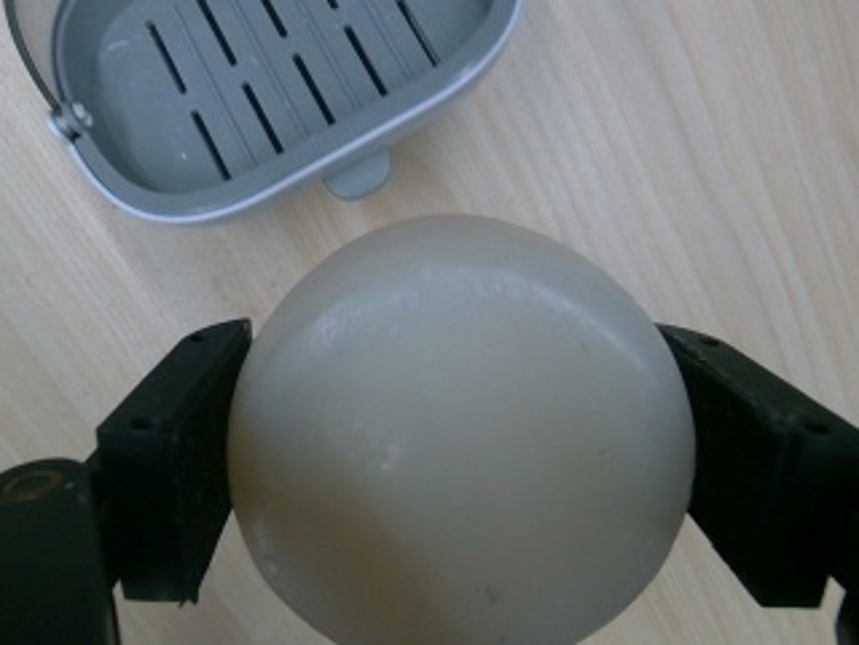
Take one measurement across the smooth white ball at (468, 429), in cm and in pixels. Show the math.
Actual size ~ 6.1 cm
Endpoints: (232, 429), (691, 429)
Size in pixels = 691 - 232 = 459 px
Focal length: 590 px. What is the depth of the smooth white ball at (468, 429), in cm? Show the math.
Distance = focal length * actual size / size in pixels = 590 * 6.1 / 459 = 7.8 cm
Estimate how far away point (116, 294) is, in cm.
20.9
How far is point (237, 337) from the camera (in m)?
0.090
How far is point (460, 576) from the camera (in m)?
0.078
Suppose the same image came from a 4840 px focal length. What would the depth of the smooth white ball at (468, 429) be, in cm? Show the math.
Distance = focal length * actual size / size in pixels = 4840 * 6.1 / 459 = 64.3 cm
